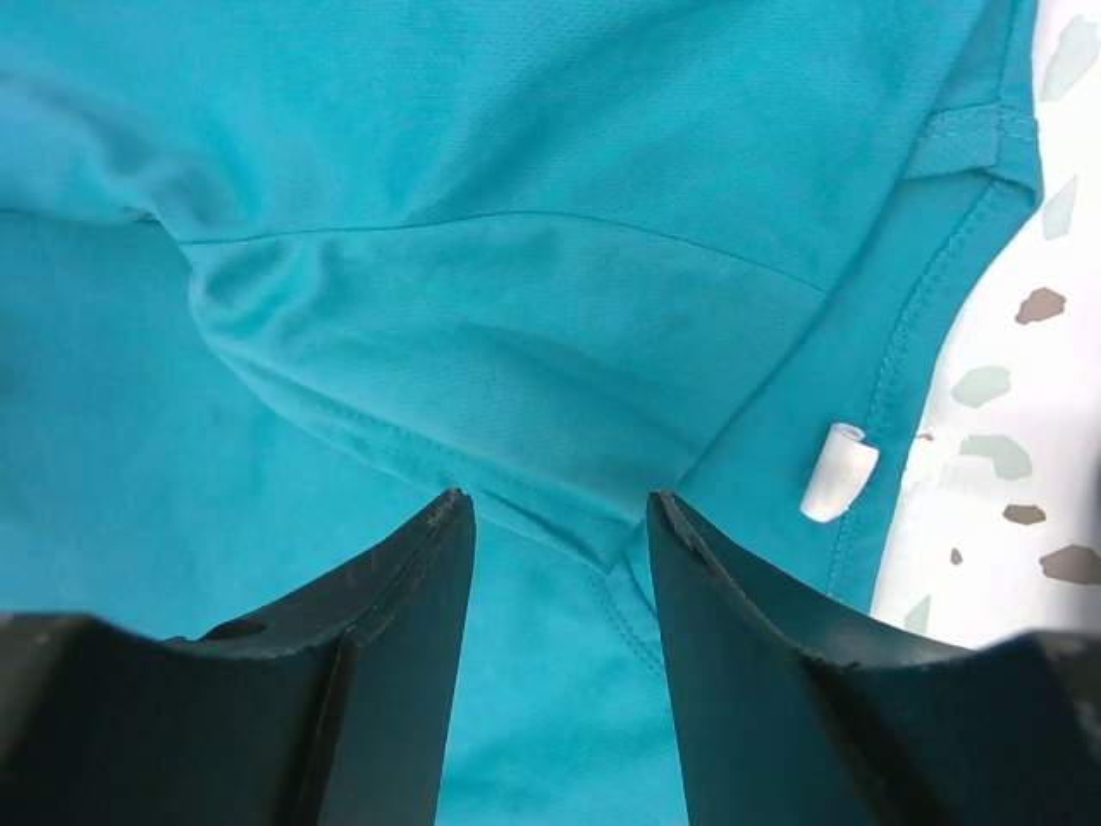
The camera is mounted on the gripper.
To turn away from the small white tag seen at (847, 460), should the wrist camera pan right or left?
Options: left | right
Answer:
left
Would a gripper starting at the right edge of the image have more or less risk of hitting the small white tag seen at (847, 460) than one at the left edge?
Options: less | more
Answer:
more
